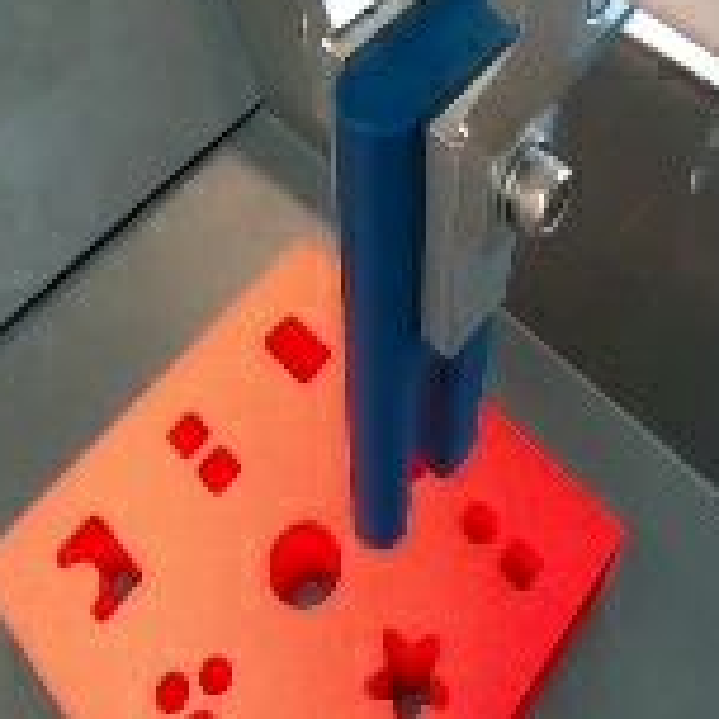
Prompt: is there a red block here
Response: yes

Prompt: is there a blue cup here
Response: no

